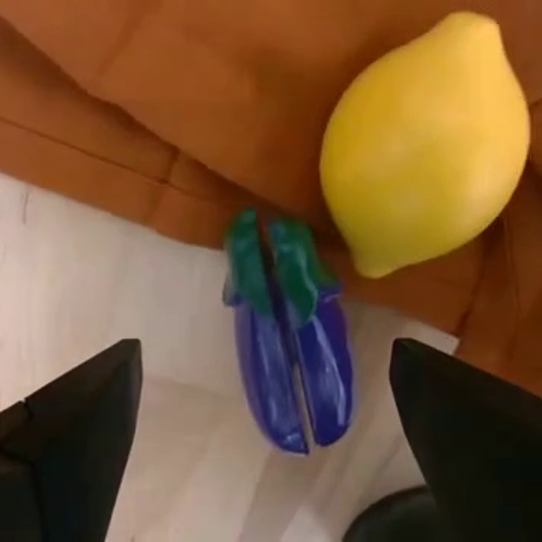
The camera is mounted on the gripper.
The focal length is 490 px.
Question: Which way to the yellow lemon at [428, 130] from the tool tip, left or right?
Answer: right

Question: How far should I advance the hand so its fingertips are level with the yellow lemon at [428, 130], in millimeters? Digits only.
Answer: 11

